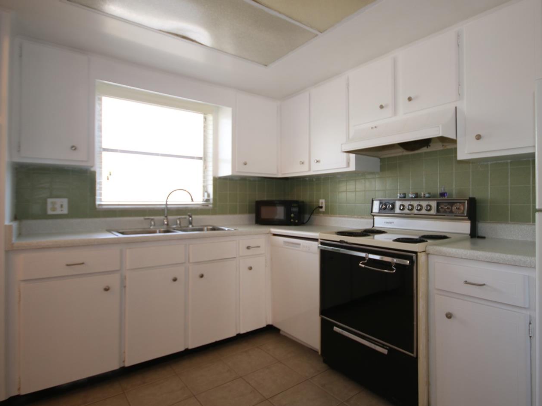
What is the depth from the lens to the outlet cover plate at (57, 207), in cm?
227.3
